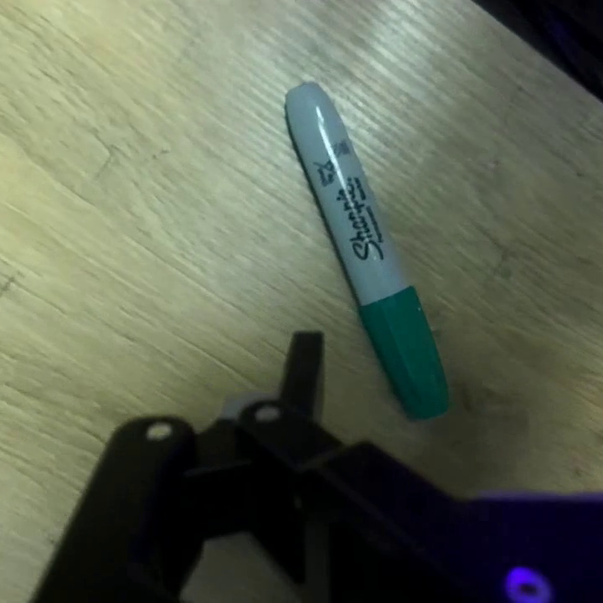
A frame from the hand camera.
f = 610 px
Could you tell me the width of the marker at pixel 390,306? A rough figure will do. Write numbers in words.
Two centimetres
The marker at pixel 390,306 length? A rough figure will do. Write numbers in words.
Fourteen centimetres
what depth is the marker at pixel 390,306 at
A rough figure will do. Write numbers in words.
Twenty-four centimetres
